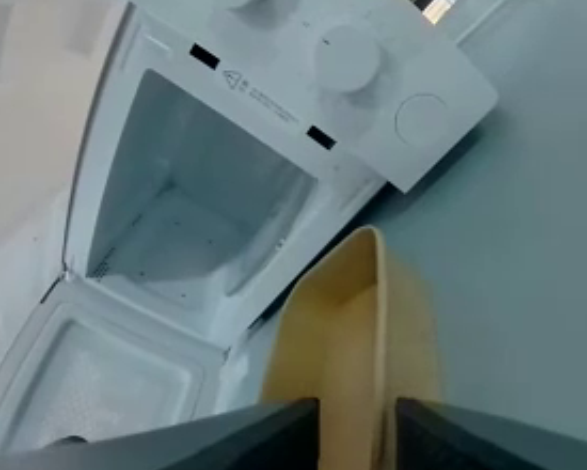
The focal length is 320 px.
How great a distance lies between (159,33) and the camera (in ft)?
0.689

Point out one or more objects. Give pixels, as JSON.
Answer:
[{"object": "container", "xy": [359, 317]}]

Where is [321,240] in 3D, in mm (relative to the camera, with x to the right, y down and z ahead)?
(26, 5, 303)

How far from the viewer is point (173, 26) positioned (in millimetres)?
179

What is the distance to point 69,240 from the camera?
0.347 meters

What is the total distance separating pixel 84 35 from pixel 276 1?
4.763 m

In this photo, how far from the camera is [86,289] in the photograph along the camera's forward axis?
15.00 inches

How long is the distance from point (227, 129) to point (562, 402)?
0.529m

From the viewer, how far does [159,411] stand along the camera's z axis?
35.3 cm

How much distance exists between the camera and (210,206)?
60.2 centimetres

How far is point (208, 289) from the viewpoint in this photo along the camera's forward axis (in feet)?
1.628

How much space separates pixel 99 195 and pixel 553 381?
1.201 ft

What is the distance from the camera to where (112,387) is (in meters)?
0.342

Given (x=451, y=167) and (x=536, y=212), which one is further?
(x=451, y=167)

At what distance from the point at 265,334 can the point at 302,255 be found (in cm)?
11.4

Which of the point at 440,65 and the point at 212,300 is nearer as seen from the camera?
the point at 440,65

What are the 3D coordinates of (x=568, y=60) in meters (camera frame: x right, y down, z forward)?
(0.173, -0.117, 0.149)

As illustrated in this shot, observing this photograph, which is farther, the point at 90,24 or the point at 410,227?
the point at 90,24
